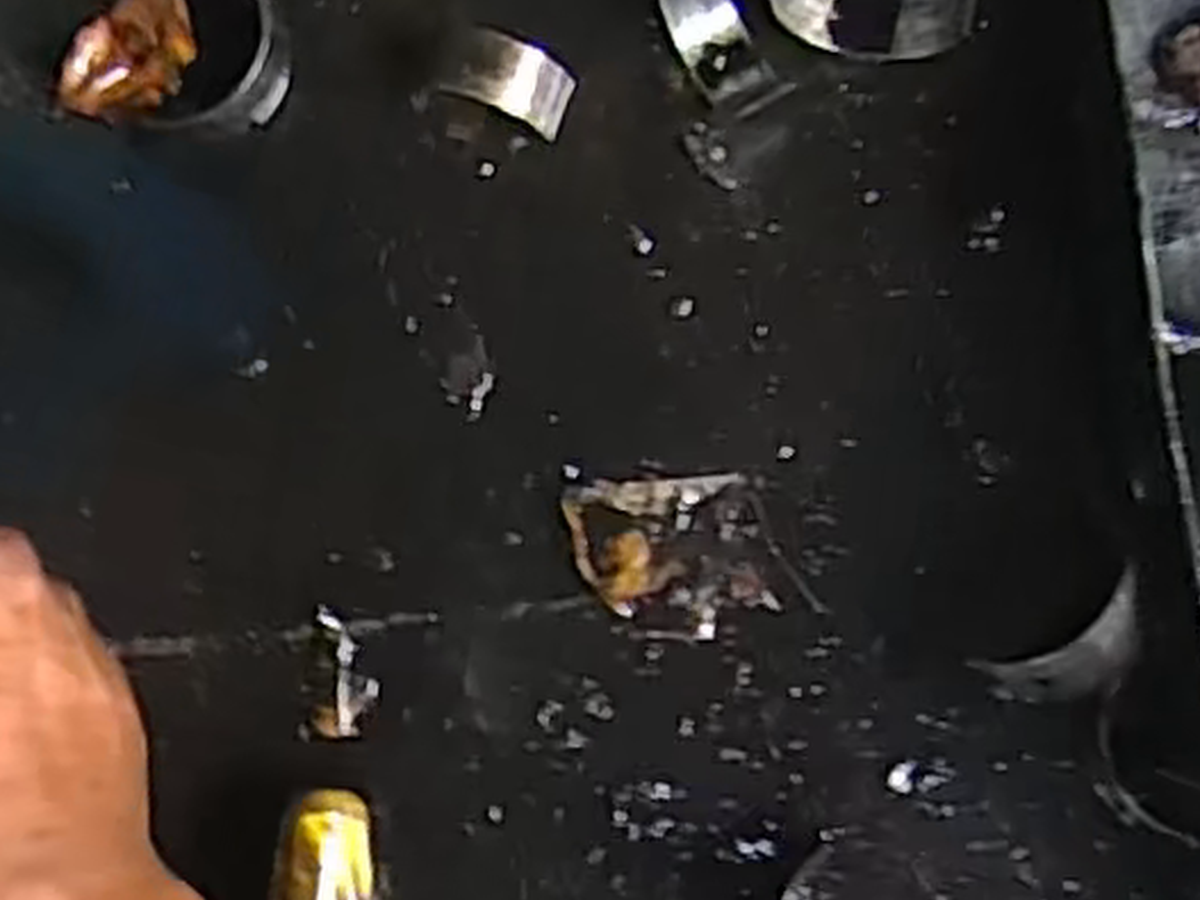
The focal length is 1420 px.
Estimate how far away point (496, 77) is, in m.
0.508
